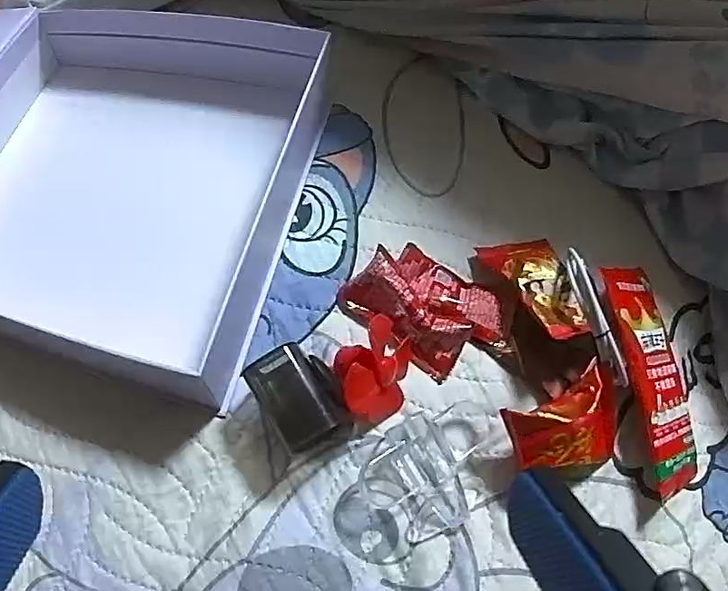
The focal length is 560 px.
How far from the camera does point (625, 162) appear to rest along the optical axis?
32.0 centimetres

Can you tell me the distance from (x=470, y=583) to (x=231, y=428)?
0.130 meters

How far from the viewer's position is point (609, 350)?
0.255 m

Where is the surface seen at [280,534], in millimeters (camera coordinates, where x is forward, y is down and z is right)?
(223, 104, -34)

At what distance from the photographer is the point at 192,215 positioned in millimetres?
276

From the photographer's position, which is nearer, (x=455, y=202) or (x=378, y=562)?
(x=378, y=562)

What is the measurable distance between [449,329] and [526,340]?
1.63 inches

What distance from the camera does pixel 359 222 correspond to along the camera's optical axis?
0.951 feet

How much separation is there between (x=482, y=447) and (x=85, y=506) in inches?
7.08

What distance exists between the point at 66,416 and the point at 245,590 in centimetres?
11.4

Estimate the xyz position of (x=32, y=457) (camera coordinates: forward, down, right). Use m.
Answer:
(0.210, 0.074, -0.148)

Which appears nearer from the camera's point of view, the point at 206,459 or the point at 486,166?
the point at 206,459

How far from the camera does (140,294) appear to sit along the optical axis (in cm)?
25.5

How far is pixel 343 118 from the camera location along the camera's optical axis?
317mm

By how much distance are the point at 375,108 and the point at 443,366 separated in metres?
0.163

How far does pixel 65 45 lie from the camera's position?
300 mm

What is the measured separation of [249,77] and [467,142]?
0.139 metres

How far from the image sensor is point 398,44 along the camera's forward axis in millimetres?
350

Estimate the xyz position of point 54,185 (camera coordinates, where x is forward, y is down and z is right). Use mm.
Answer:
(276, -64, -175)

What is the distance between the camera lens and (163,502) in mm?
220
